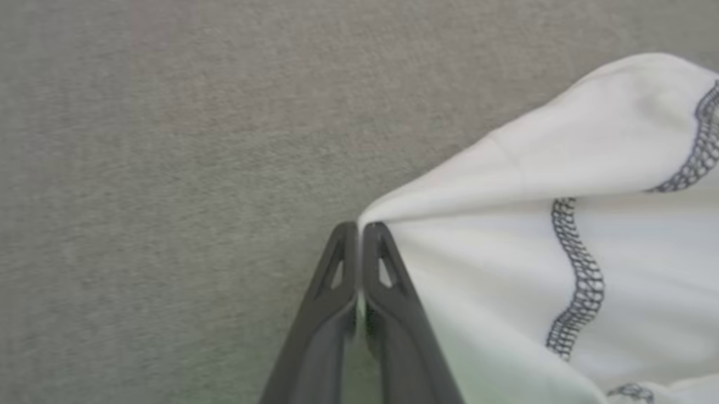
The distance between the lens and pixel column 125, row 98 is 0.15 m.
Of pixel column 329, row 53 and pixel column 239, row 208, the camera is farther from pixel column 329, row 53.
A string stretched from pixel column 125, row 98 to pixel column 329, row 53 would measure 0.08 m.
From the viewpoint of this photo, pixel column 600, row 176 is 0.13 m away.
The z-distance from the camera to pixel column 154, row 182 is 0.14 m.
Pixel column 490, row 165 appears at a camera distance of 0.13 m.
